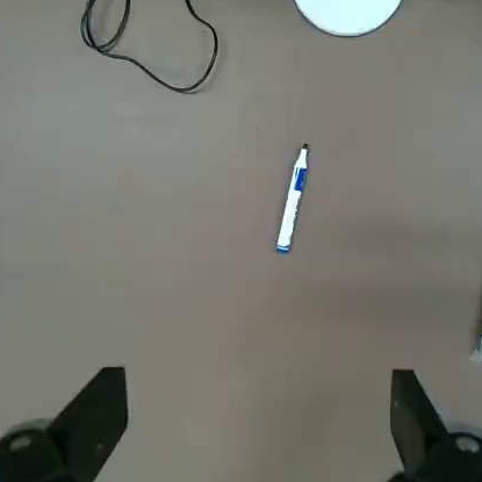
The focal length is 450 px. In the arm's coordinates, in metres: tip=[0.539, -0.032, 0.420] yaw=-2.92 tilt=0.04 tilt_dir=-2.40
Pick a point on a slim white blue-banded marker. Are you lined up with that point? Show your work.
Slim white blue-banded marker: at (300, 167)
Going straight down, the gripper lands at: (273, 234)
Offset right in the picture ≈ 0.033 m
Offset up in the picture ≈ 0.083 m
Picture right, in the arm's axes = (cos(yaw), sin(yaw)) = (cos(-2.92), sin(-2.92)) = (-0.976, -0.220)
Picture up, in the arm's axes = (-sin(yaw), cos(yaw)) = (0.220, -0.976)
Move = offset right × picture right + offset up × picture up = 0.033 × (-0.976, -0.220) + 0.083 × (0.220, -0.976) = (-0.014, -0.088) m
Goal = tip + move = (0.539, -0.032) + (-0.014, -0.088) = (0.525, -0.120) m
Distance to move = √((-0.014)² + (-0.088)²) = 0.089 m
Lined up (within 0.02 m)? 0.089 ≥ 0.02, so no
